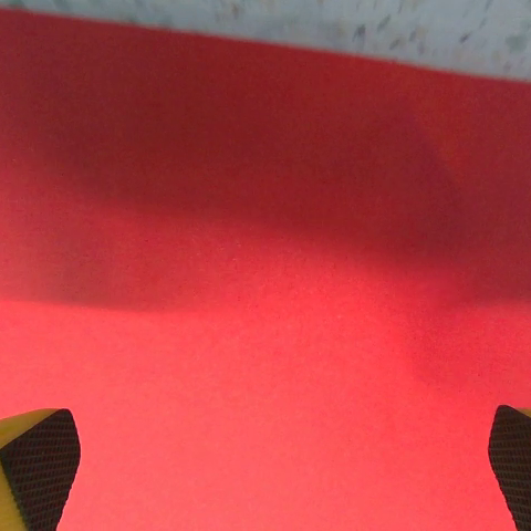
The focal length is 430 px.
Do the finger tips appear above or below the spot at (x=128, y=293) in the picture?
The finger tips appear below the spot at (x=128, y=293) in the picture.
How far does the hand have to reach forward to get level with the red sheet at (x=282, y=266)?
3.6 cm from the fingertips.
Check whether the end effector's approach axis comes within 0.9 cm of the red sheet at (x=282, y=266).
no
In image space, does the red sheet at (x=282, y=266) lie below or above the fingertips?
The red sheet at (x=282, y=266) appears above the fingertips in the frame.
